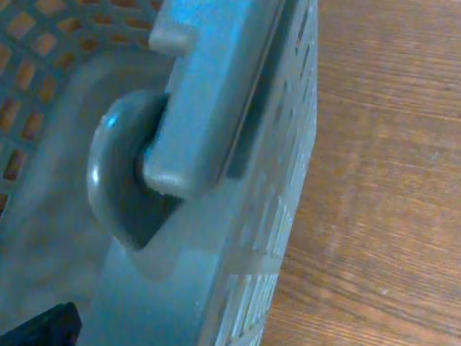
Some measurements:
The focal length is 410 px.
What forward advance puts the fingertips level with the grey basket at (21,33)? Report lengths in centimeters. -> Approx. 25.8 cm.
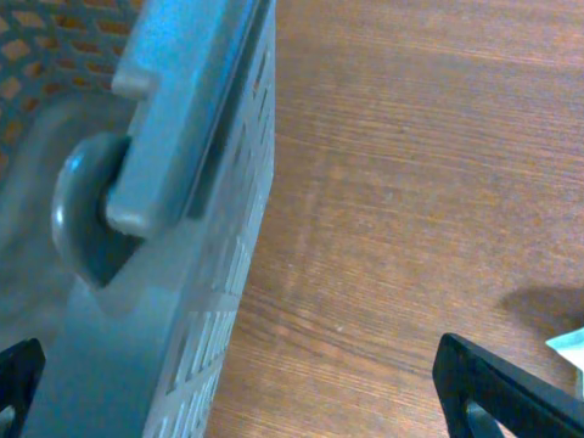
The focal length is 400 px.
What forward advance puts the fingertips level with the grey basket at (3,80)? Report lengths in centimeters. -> Approx. 27.8 cm.
